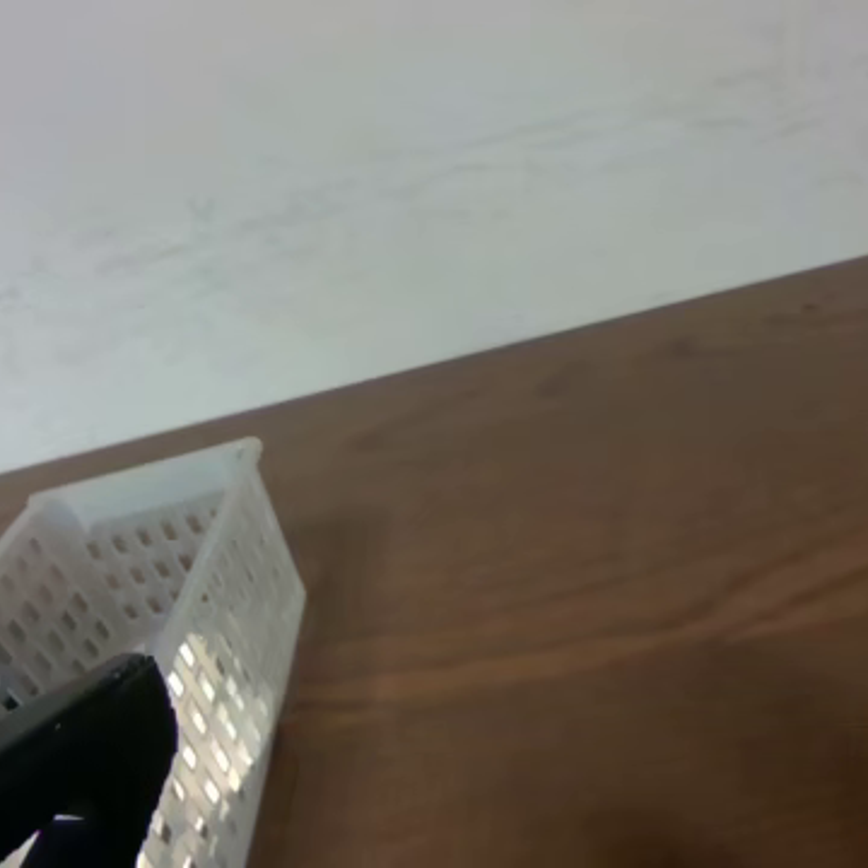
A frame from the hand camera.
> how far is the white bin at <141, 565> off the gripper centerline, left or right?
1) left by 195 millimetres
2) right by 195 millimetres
1) left by 195 millimetres
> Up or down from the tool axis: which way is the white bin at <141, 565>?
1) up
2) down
2) down
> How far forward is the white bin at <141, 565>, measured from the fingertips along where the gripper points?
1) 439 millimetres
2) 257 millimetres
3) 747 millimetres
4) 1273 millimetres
2) 257 millimetres
